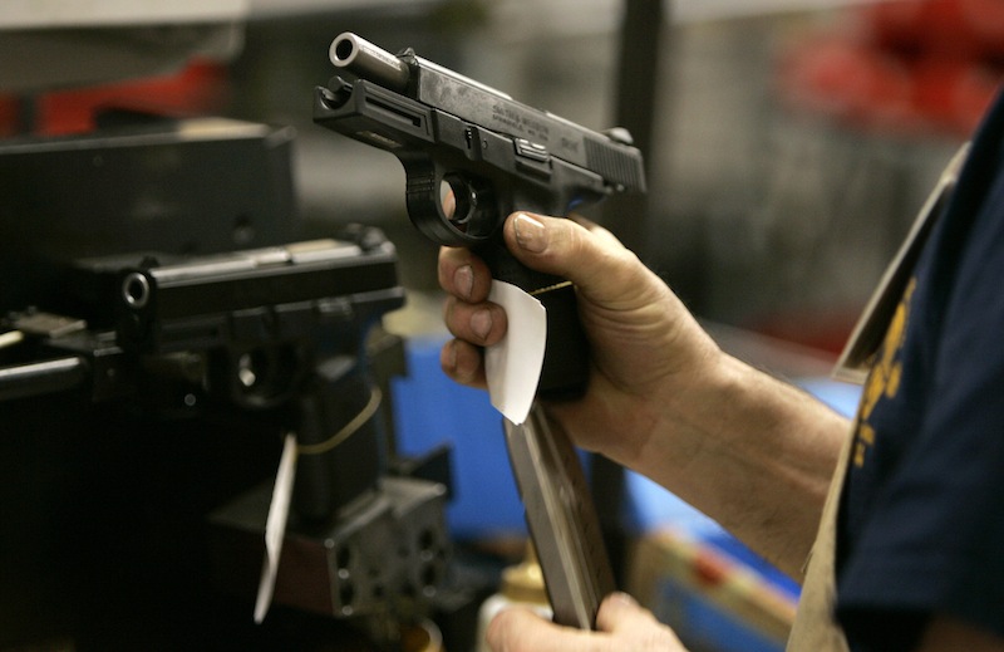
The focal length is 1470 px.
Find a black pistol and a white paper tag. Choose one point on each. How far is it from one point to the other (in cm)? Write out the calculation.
Black pistol: at (480, 171), depth ≈ 70.8 cm
White paper tag: at (275, 524), depth ≈ 77.5 cm
Offset in the image plane ≈ 20.9 cm
Depth offset = 77.5 − 70.8 = 6.7 cm
Distance = √(offset in the image plane² + depth offset²) = √(20.9² + 6.7²) = 21.9 cm
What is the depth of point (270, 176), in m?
0.88
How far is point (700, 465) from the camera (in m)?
0.83
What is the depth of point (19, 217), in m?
0.76
